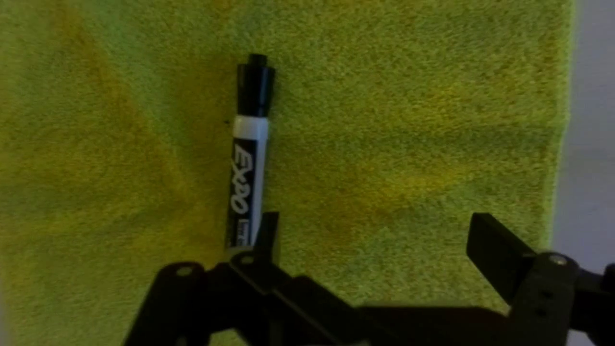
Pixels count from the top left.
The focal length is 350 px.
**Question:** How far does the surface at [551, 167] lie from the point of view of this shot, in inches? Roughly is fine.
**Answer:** 7 in.

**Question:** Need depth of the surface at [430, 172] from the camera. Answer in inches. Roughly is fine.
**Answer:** About 7 in.

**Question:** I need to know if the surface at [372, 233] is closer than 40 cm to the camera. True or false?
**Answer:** True

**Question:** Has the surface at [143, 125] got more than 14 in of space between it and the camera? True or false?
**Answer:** False

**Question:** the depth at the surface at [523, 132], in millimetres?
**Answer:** Maybe 166 mm.

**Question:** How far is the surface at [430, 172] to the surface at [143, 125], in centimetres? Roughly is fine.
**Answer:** I'd say 15 cm.

